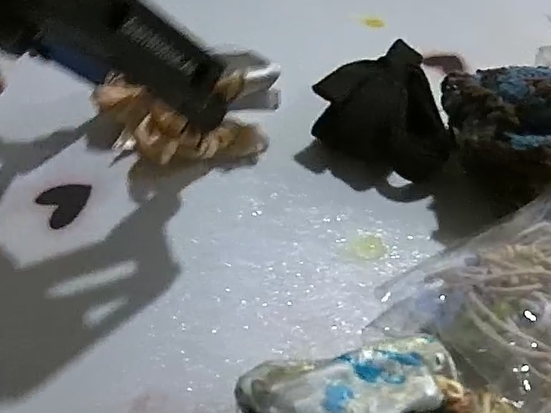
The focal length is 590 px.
Operator: Does the black cloth near [383, 116] measure less than 4.2cm from side to side? Return a boolean.
Robot: false
